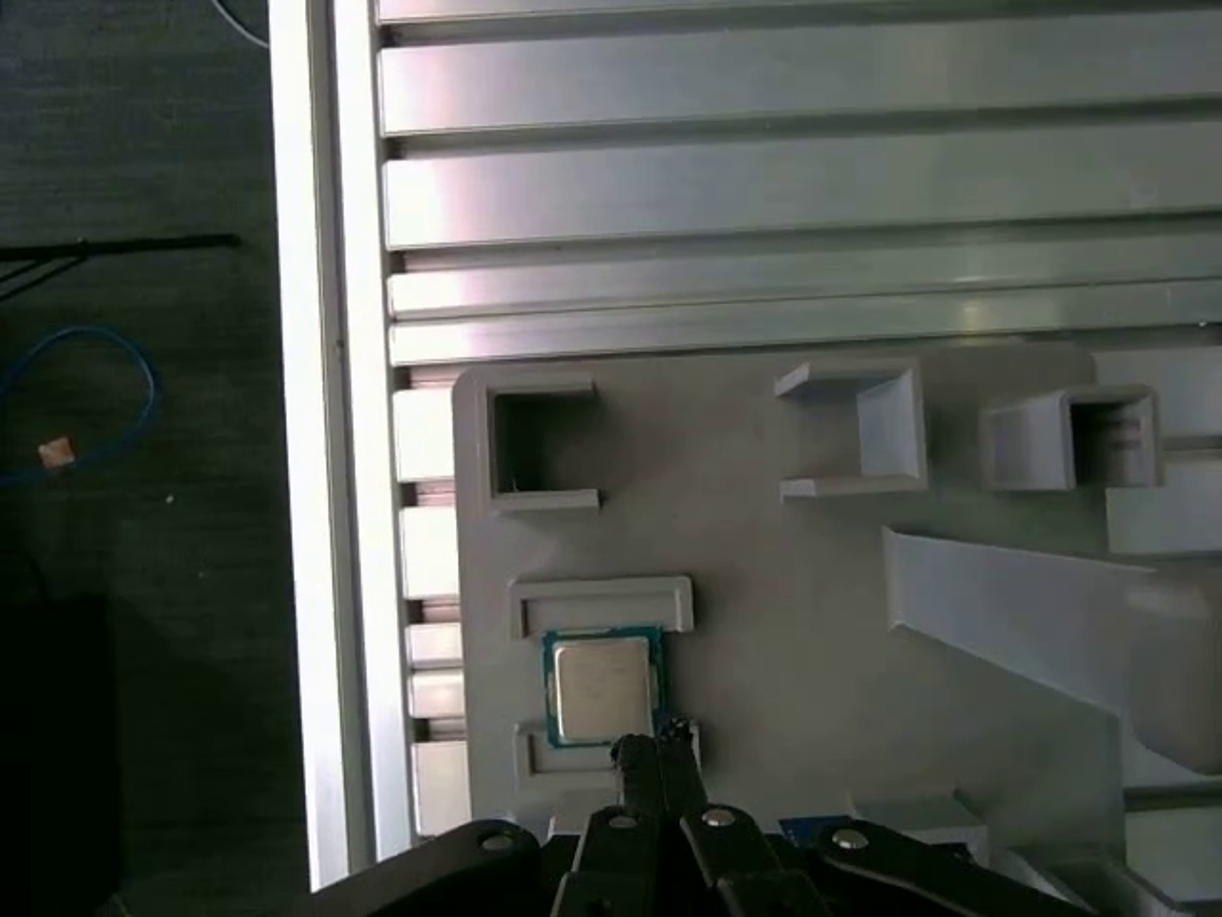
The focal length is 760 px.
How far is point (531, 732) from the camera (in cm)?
24.1
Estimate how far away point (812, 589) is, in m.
0.252
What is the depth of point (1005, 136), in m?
0.262
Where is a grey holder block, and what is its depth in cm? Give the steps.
Location: (1089, 434)
Opposite edges: (1069, 389), (1073, 488)
Apparent size = √((1073 − 1069)² + (488 − 389)²) = 99 px
Real size ≈ 2.9 cm
Distance from the camera = focal length × real size ÷ apparent size = 760 × 2.9 ÷ 99 = 22.3 cm
